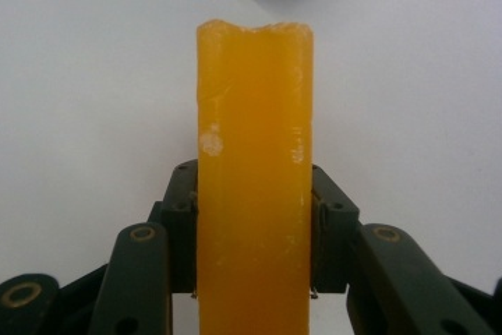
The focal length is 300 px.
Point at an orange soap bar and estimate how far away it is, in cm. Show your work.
Location: (254, 60)
Endpoints: (198, 177), (310, 177)
Size in pixels = 310 - 198 = 112 px
Real size ≈ 3.1 cm
Depth = focal length · real size / size in pixels = 300 · 3.1 / 112 = 8.3 cm
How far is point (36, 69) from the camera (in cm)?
19.8
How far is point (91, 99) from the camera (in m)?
0.194
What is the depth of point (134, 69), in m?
0.200
